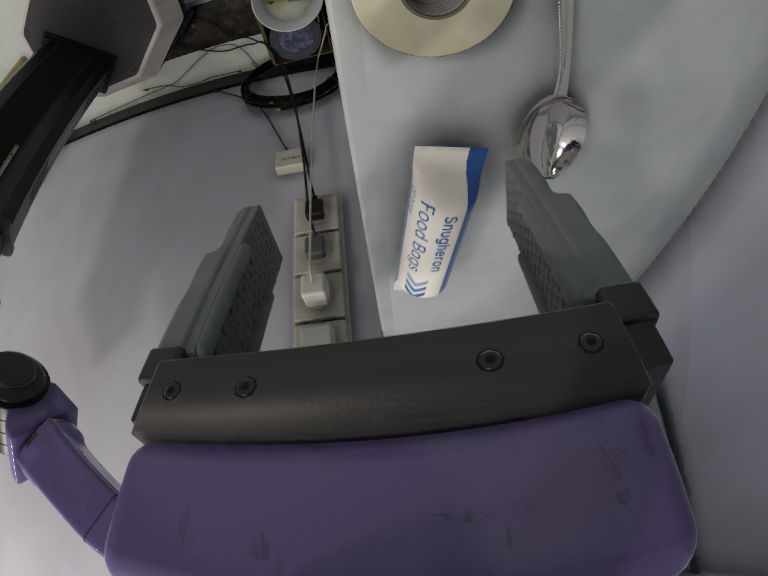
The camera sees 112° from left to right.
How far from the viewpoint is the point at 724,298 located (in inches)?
14.03

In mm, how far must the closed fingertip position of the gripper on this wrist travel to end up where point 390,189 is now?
170

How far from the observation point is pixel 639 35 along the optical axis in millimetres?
190

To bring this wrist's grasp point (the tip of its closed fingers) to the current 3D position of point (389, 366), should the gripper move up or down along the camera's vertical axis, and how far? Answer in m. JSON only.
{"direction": "down", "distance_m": 0.043}

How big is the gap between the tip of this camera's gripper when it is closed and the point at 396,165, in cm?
15.4

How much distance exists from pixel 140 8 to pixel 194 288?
101.6cm

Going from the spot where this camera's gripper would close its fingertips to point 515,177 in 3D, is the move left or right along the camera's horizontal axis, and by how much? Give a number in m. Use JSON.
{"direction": "right", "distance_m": 0.044}

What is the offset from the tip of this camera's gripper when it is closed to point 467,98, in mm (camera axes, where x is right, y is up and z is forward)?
(56, 98, 91)

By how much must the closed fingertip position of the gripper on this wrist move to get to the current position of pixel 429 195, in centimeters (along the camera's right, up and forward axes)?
(3.1, 3.3, 11.3)

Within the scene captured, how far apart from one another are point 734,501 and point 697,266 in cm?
32.3

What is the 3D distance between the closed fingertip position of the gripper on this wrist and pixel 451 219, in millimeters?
131

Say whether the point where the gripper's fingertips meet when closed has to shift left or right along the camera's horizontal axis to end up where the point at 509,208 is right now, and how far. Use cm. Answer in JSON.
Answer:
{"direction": "right", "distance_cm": 4.8}

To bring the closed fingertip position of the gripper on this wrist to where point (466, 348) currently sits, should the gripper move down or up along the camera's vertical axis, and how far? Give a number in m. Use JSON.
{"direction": "down", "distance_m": 0.040}

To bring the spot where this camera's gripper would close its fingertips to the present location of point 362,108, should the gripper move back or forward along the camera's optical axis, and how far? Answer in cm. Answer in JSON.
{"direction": "forward", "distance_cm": 9.1}

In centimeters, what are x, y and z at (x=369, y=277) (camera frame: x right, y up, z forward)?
(-2.6, 1.9, 69.2)

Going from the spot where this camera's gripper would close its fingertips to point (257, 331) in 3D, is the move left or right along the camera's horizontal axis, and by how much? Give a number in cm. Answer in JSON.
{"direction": "left", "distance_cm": 4.3}

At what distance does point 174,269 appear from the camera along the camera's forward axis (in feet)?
2.411

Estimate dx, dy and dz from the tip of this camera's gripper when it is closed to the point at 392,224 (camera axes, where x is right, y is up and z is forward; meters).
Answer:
(0.007, 0.027, 0.202)

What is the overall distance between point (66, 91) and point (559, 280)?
1.036 metres

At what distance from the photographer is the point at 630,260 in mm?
462
